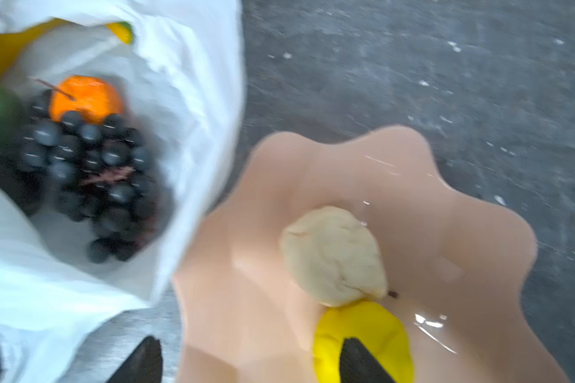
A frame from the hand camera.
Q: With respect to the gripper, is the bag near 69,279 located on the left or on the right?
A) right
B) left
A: B
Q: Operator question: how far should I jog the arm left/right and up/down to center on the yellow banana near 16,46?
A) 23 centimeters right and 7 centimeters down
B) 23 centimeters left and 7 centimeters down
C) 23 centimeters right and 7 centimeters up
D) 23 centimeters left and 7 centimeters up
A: D
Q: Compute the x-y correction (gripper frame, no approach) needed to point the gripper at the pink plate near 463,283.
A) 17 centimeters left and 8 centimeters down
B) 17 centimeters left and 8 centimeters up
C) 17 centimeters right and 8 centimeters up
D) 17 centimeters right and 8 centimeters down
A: D
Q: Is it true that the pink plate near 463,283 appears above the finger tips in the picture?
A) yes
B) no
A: A
